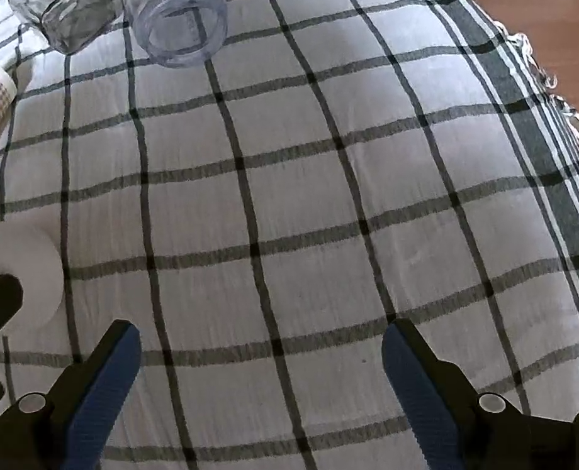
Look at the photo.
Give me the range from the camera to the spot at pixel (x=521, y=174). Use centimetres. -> 20.9 cm
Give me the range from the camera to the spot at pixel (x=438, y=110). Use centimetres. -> 22.5 cm
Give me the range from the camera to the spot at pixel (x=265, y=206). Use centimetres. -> 21.2 cm
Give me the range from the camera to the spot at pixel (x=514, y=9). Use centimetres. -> 26.4 cm
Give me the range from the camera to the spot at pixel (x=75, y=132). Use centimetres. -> 23.5 cm
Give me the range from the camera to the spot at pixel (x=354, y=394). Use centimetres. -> 17.9 cm
